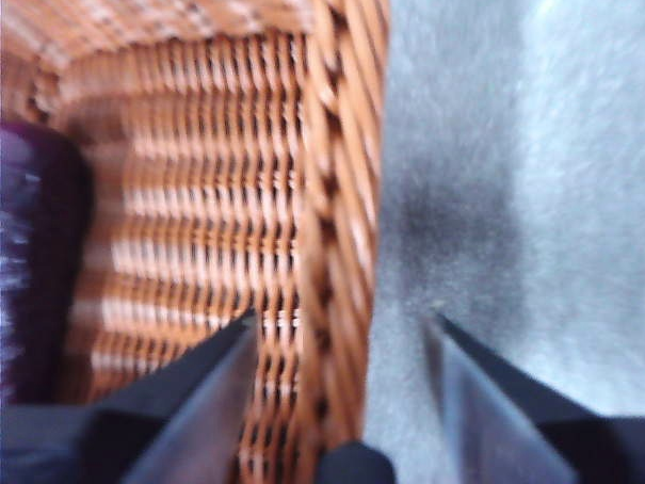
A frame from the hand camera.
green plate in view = False.
